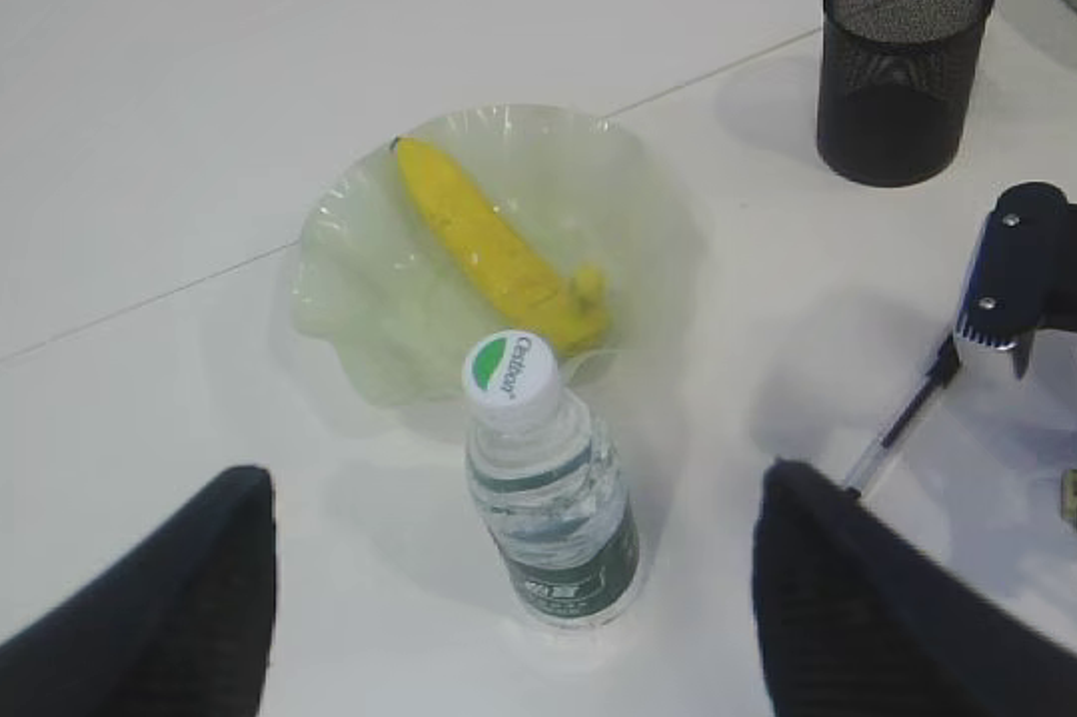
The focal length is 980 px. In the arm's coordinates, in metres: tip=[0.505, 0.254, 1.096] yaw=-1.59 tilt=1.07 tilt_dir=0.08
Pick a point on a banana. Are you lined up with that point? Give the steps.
Banana: pixel (558, 308)
Spot straight below the gripper: below the image
Offset right in the image ≈ -0.020 m
Offset up in the image ≈ 0.248 m
Image right, in the arm's axes = (cos(yaw), sin(yaw)) = (cos(-1.59), sin(-1.59)) = (-0.019, -1.000)
Image up, in the arm's axes = (-sin(yaw), cos(yaw)) = (1.000, -0.019)
Move = offset right × image right + offset up × image up = -0.020 × (-0.019, -1.000) + 0.248 × (1.000, -0.019) = (0.248, 0.015) m
Goal = tip + move = (0.505, 0.254) + (0.248, 0.015) = (0.753, 0.269) m
Length of the move = √(0.248² + 0.015²) = 0.248 m
Lined up (within 0.02 m)? 0.248 ≥ 0.02, so no
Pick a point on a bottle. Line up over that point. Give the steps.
Bottle: pixel (544, 478)
Spot straight below the gripper: below the image
Offset right in the image ≈ -0.020 m
Offset up in the image ≈ 0.114 m
Image right, in the arm's axes = (cos(yaw), sin(yaw)) = (cos(-1.59), sin(-1.59)) = (-0.019, -1.000)
Image up, in the arm's axes = (-sin(yaw), cos(yaw)) = (1.000, -0.019)
Move = offset right × image right + offset up × image up = -0.020 × (-0.019, -1.000) + 0.114 × (1.000, -0.019) = (0.114, 0.018) m
Goal = tip + move = (0.505, 0.254) + (0.114, 0.018) = (0.619, 0.272) m
Length of the move = √(0.114² + 0.018²) = 0.115 m
Lined up before the move (within 0.02 m)? 0.115 ≥ 0.02, so no
